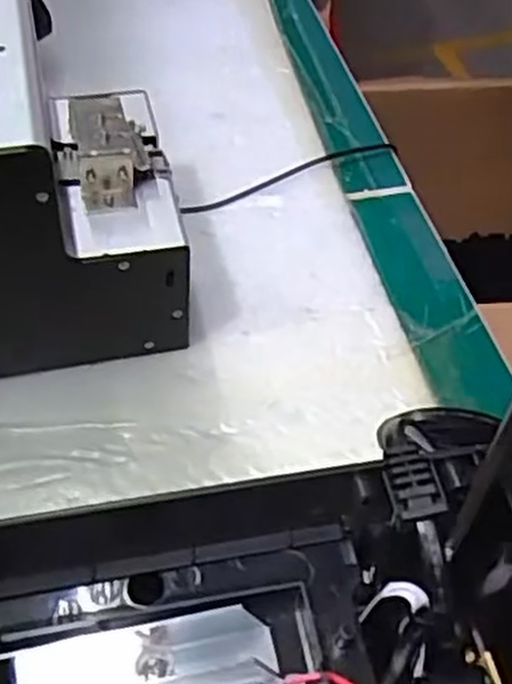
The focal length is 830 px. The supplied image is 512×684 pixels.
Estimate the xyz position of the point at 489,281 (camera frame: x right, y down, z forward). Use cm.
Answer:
(38.7, -10.2, 139.0)

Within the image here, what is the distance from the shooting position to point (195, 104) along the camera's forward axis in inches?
21.90

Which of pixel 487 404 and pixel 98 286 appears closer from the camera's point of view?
pixel 98 286

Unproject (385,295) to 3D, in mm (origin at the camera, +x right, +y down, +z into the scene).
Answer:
(71, -26, 458)

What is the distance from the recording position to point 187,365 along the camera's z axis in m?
0.426

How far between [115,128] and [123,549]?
21.3cm

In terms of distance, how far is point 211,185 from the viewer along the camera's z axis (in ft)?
1.682

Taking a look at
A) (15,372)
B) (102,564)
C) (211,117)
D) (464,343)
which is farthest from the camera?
(211,117)

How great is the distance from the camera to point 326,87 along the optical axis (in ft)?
1.955

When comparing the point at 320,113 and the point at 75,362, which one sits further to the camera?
the point at 320,113

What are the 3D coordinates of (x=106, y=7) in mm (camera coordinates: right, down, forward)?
(-116, -260, 628)

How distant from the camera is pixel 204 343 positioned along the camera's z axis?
0.434 metres

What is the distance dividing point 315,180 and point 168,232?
16.0 cm

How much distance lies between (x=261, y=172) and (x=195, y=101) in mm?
79

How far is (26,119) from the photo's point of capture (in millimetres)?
323

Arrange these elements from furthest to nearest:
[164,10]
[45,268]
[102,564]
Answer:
1. [164,10]
2. [45,268]
3. [102,564]

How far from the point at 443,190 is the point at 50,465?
1.024 meters

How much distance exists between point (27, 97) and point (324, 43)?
36.5 cm

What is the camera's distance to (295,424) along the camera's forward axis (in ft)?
1.340

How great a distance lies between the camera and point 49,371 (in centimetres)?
41.6

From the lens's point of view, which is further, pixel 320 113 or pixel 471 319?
pixel 320 113

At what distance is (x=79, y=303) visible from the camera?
38.7 cm

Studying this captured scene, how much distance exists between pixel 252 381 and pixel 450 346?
0.113m
